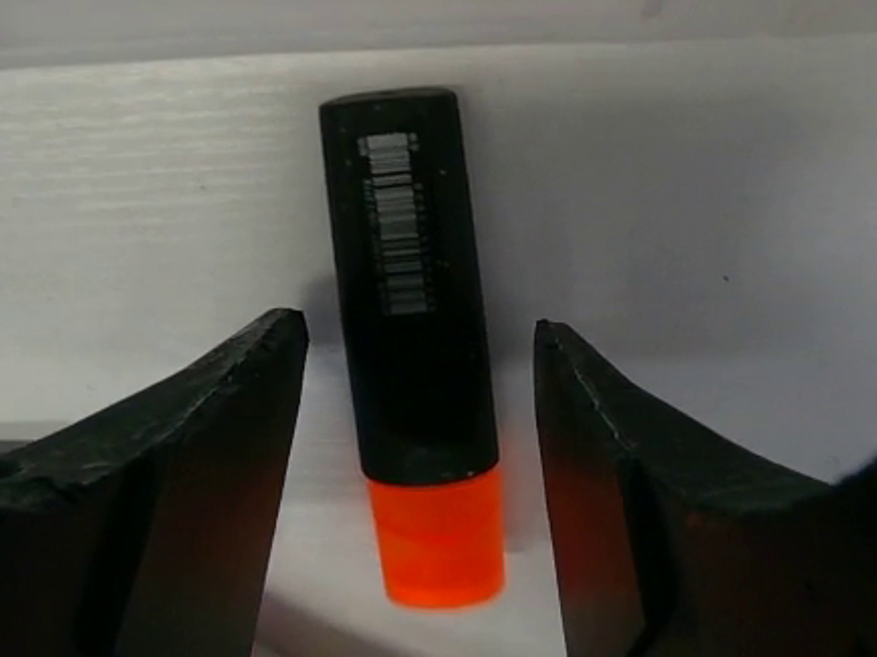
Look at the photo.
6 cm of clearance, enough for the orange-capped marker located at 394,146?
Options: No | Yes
Yes
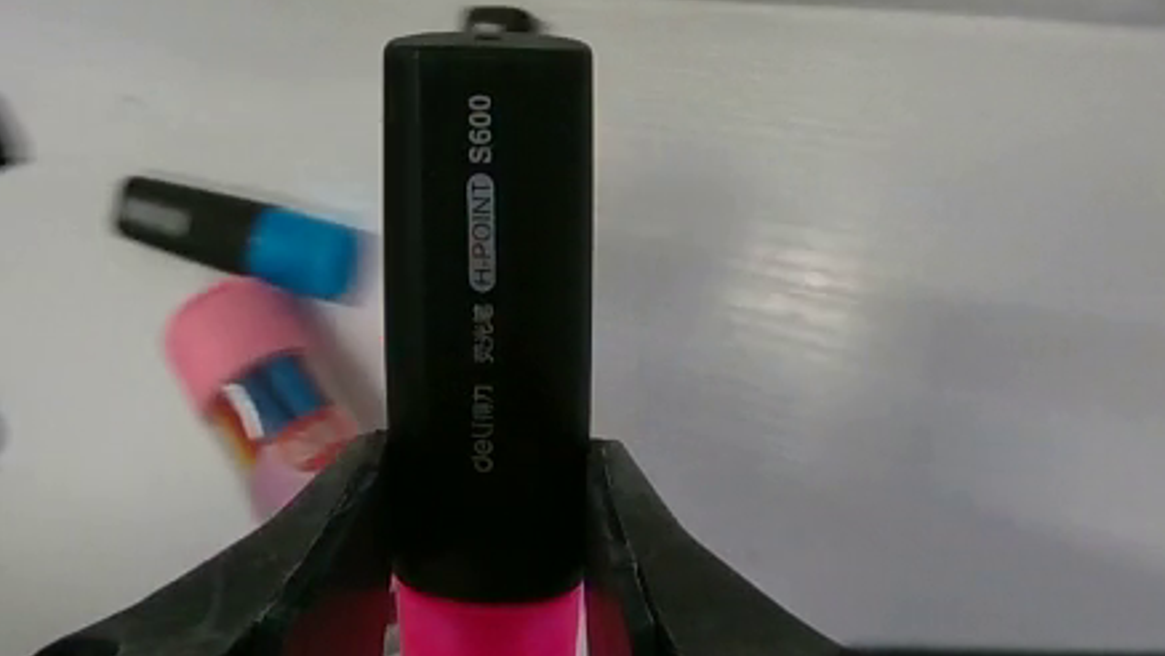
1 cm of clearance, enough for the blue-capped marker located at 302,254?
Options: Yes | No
No
